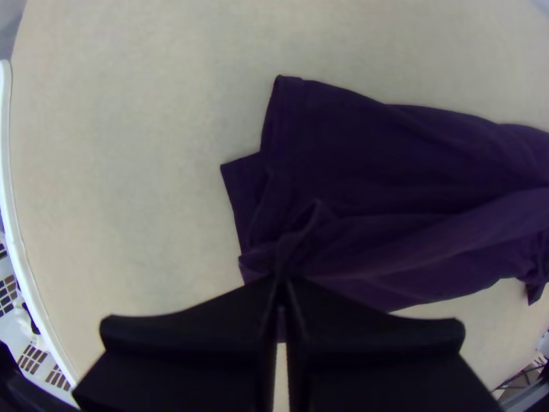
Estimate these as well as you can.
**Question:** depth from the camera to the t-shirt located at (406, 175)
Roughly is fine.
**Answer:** 194 mm

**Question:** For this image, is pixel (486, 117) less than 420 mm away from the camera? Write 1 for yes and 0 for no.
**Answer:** 1

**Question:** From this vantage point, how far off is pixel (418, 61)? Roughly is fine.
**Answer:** 182 mm

